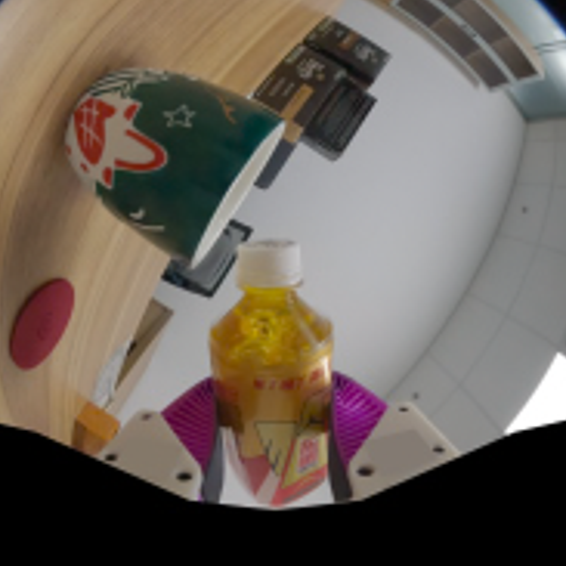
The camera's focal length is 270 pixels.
Give me the difference in range between the spot at (425, 75) and the glossy green mug near (171, 153), the first being farther. -> Relative to the glossy green mug near (171, 153), the spot at (425, 75) is further back by 1.22 metres.
The spot at (468, 245): less than 0.67 metres from camera? -> No.
Estimate the camera's range to the spot at (499, 273). -> In this image, the depth of the spot at (499, 273) is roughly 1.60 metres.
Is the spot at (363, 211) nearer the camera than the spot at (165, 106) is? -> No.
Guess how far the spot at (276, 199) is from the lens. -> The camera sees the spot at (276, 199) at a depth of 1.53 metres.
Estimate the camera's range to the spot at (338, 360). -> The image puts the spot at (338, 360) at a depth of 1.86 metres.
Straight-line distance, the spot at (276, 199) to the glossy green mug near (171, 153)? -> The distance of the spot at (276, 199) from the glossy green mug near (171, 153) is about 1.51 metres.
What is the Euclidean distance between the spot at (363, 211) and the spot at (338, 360)? -> The vector from the spot at (363, 211) to the spot at (338, 360) has a length of 1.04 metres.
